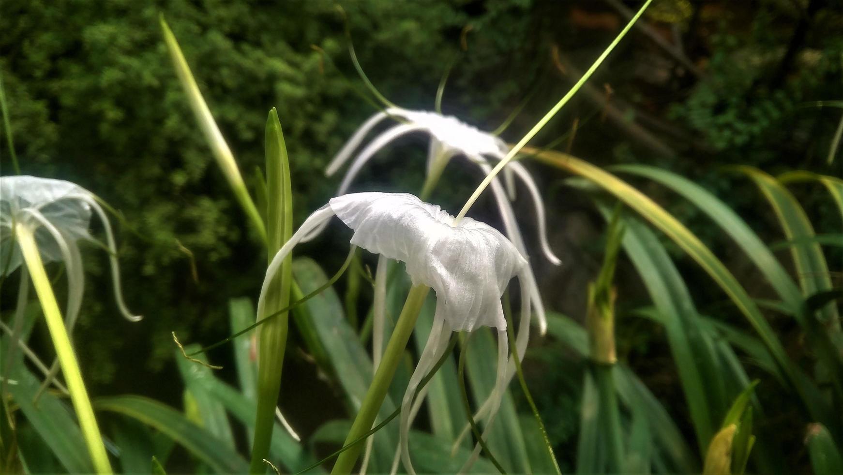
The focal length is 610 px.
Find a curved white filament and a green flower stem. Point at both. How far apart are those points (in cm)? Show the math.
Curved white filament: pixel (72, 286), depth ≈ 22.2 cm
Green flower stem: pixel (212, 133), depth ≈ 23.0 cm
Offset across the image ≈ 7.4 cm
Depth offset = 23.0 - 22.2 = 0.8 cm
Total distance = √(offset across the image² + depth offset²) = √(7.4² + 0.8²) = 7.4 cm
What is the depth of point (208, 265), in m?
0.339
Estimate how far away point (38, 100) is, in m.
0.266
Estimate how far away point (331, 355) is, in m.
0.301
